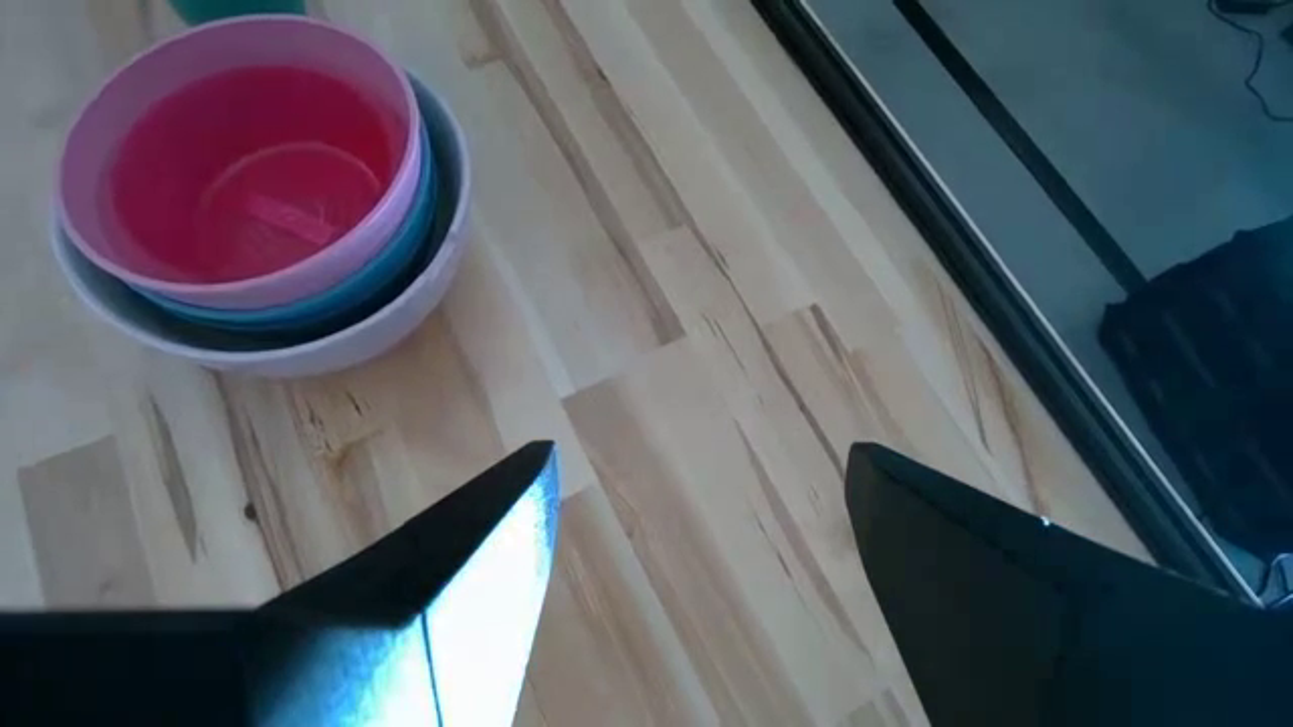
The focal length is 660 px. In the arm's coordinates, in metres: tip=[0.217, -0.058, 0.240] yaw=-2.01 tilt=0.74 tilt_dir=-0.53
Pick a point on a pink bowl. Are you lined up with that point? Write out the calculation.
Pink bowl: pixel (245, 172)
Going straight down, the gripper lands at: (629, 578)
Gap right in the image ≈ -0.210 m
Gap up in the image ≈ 0.200 m
Image right, in the arm's axes = (cos(yaw), sin(yaw)) = (cos(-2.01), sin(-2.01)) = (-0.425, -0.905)
Image up, in the arm's axes = (-sin(yaw), cos(yaw)) = (0.905, -0.425)
Move = gap right × image right + gap up × image up = -0.210 × (-0.425, -0.905) + 0.200 × (0.905, -0.425) = (0.270, 0.105) m
Target = tip + move = (0.217, -0.058) + (0.270, 0.105) = (0.487, 0.047) m
Distance to move = √(0.270² + 0.105²) = 0.290 m
Lined up (within 0.02 m)? 0.290 ≥ 0.02, so no
